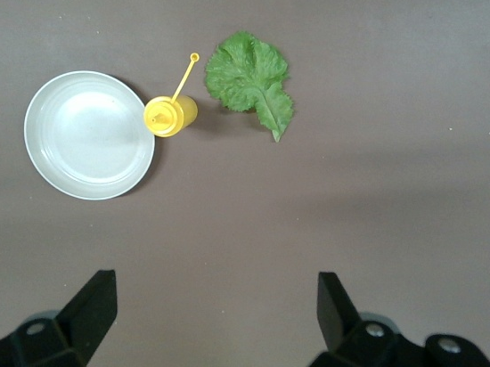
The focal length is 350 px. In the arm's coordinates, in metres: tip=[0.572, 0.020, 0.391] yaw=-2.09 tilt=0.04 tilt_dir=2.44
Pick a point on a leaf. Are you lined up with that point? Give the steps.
Leaf: pixel (247, 69)
Going straight down, the gripper lands at: (235, 153)
Gap right in the picture ≈ 0.021 m
Gap up in the picture ≈ 0.131 m
Picture right, in the arm's axes = (cos(yaw), sin(yaw)) = (cos(-2.09), sin(-2.09)) = (-0.496, -0.868)
Picture up, in the arm's axes = (-sin(yaw), cos(yaw)) = (0.868, -0.496)
Move = gap right × picture right + gap up × picture up = 0.021 × (-0.496, -0.868) + 0.131 × (0.868, -0.496) = (0.103, -0.083) m
Target = tip + move = (0.572, 0.020) + (0.103, -0.083) = (0.675, -0.063) m
Distance to move = √(0.103² + (-0.083)²) = 0.132 m
Lined up (within 0.02 m)? 0.132 ≥ 0.02, so no
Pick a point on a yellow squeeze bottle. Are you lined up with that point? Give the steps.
Yellow squeeze bottle: pixel (167, 115)
Going straight down, the gripper lands at: (235, 153)
Gap right in the picture ≈ -0.073 m
Gap up in the picture ≈ 0.069 m
Picture right, in the arm's axes = (cos(yaw), sin(yaw)) = (cos(-2.09), sin(-2.09)) = (-0.496, -0.868)
Picture up, in the arm's axes = (-sin(yaw), cos(yaw)) = (0.868, -0.496)
Move = gap right × picture right + gap up × picture up = -0.073 × (-0.496, -0.868) + 0.069 × (0.868, -0.496) = (0.096, 0.029) m
Target = tip + move = (0.572, 0.020) + (0.096, 0.029) = (0.668, 0.049) m
Distance to move = √(0.096² + 0.029²) = 0.100 m
Lined up (within 0.02 m)? 0.100 ≥ 0.02, so no
